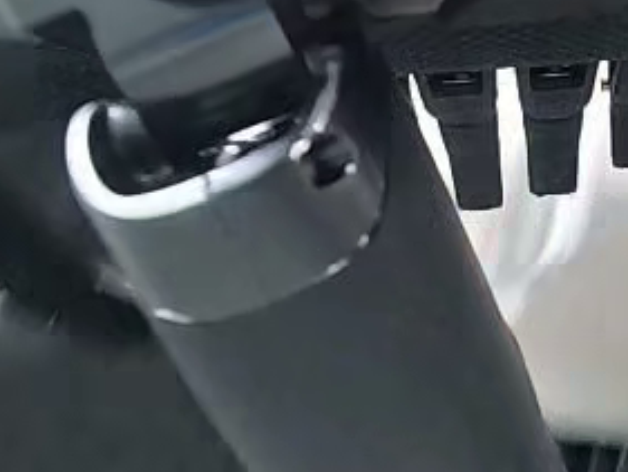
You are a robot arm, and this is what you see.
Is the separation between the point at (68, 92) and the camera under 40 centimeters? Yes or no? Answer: yes
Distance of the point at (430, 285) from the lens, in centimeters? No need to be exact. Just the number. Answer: 7
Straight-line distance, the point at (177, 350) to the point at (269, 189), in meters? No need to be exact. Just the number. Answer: 0.02
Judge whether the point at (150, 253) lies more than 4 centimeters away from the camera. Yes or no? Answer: yes
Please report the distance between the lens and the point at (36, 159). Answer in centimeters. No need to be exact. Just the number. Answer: 19
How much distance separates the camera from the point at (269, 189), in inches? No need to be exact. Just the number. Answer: 2
